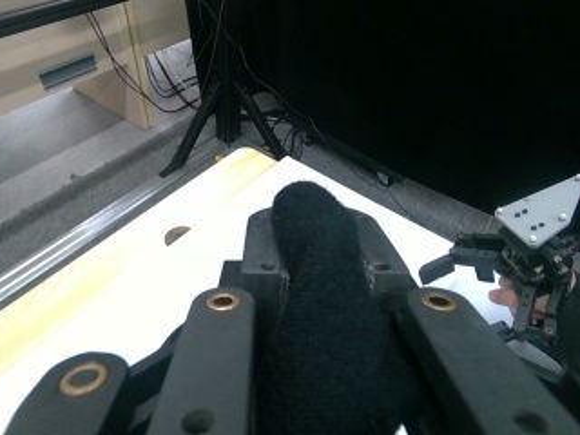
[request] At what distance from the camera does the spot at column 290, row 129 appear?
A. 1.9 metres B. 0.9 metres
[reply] A.
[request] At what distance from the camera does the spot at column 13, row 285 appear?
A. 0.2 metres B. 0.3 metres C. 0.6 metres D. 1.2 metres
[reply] D.
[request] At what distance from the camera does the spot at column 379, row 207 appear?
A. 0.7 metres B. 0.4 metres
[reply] A.
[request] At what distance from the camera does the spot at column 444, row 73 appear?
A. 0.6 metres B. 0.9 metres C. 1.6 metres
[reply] B.
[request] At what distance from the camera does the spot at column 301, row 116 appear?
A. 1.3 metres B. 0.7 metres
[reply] A.
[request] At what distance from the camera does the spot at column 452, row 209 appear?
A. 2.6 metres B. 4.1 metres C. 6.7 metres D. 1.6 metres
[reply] D.
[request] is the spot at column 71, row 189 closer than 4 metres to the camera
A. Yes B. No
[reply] A.
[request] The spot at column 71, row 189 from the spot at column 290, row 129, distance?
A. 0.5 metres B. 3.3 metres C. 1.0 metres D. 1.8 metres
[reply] C.
